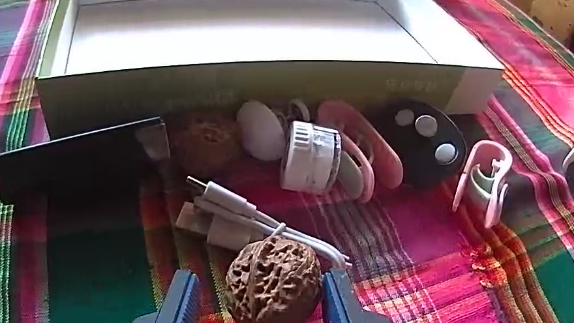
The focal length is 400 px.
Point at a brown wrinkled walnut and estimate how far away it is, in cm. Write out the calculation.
Location: (272, 307)
Endpoints: (226, 281), (318, 292)
Apparent span = sqrt((318 - 226)^2 + (292 - 281)^2) = 93 px
Actual span: about 2.7 cm
Depth = focal length * actual span / apparent span = 400 * 2.7 / 93 = 11.6 cm
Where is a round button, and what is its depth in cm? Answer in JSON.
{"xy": [447, 151], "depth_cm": 16.5}
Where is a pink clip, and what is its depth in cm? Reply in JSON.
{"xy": [490, 160], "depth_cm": 17.2}
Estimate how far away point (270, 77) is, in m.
0.161
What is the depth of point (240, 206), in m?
0.136
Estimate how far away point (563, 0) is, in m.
0.692
